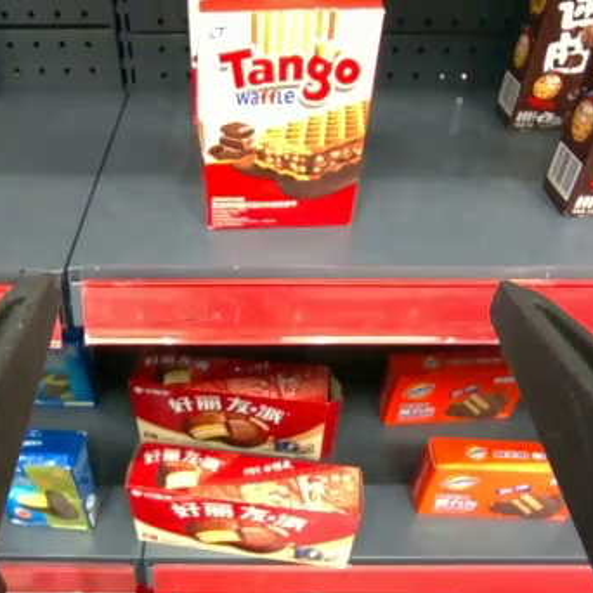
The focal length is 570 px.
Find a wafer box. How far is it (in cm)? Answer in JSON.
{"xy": [281, 51], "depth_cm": 29.6}
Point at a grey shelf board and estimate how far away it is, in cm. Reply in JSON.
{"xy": [458, 219], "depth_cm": 37.1}
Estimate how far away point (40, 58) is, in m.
0.548
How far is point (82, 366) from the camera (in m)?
0.694
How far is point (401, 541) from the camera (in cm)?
59.1
